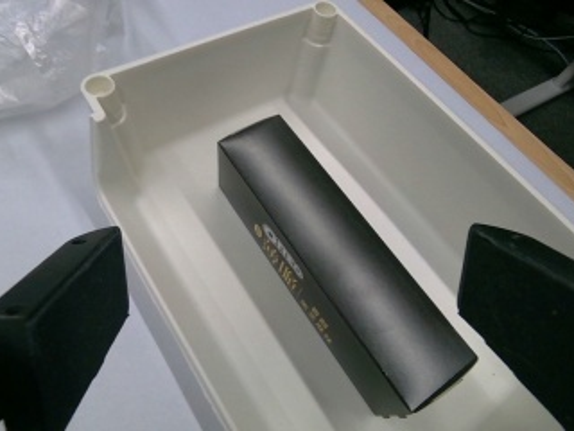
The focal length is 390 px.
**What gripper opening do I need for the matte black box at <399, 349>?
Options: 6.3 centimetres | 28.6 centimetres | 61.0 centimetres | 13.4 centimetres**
6.3 centimetres

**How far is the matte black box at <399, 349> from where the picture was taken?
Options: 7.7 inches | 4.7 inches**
7.7 inches

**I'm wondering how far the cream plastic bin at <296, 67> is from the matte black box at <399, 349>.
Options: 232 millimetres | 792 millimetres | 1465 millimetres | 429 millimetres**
232 millimetres

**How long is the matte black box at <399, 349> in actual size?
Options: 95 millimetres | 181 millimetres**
181 millimetres

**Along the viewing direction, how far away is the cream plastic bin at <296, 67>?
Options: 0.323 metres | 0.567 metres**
0.323 metres

